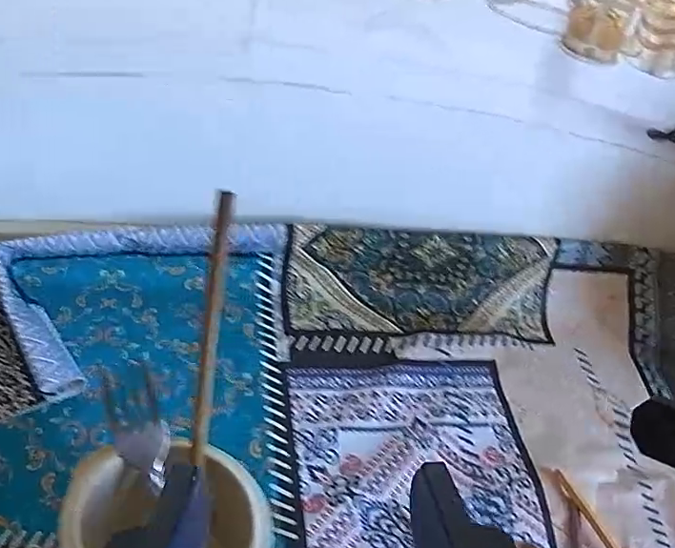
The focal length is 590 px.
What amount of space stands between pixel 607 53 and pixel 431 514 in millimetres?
406

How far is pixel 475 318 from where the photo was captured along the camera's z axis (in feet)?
1.664

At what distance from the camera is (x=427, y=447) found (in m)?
0.392

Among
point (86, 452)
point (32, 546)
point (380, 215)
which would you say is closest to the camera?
point (32, 546)

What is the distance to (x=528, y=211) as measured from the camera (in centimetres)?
48.5

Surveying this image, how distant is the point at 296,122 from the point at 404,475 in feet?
0.837

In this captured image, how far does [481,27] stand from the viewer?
37.3 centimetres

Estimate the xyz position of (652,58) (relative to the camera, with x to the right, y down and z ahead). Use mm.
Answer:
(248, -175, 394)

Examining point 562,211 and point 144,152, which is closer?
point 144,152

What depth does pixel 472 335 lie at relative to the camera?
1.581ft

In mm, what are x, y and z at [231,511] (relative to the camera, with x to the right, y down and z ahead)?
(-48, 107, 248)

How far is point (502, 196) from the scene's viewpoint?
472 mm

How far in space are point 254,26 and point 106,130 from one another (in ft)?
0.422

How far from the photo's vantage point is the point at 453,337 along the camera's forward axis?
47.5 centimetres

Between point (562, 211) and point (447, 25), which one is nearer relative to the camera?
point (447, 25)

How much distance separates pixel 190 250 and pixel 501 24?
0.285 metres

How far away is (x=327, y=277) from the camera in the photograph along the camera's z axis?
0.487 m

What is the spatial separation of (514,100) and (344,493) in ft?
0.997

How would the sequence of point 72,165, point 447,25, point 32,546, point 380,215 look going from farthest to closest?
point 380,215 → point 72,165 → point 447,25 → point 32,546

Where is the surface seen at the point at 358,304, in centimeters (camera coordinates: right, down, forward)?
(1.8, 2.5, 48.8)

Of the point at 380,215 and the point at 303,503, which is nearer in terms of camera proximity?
the point at 303,503

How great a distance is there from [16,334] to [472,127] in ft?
1.175

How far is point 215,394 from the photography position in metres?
0.393
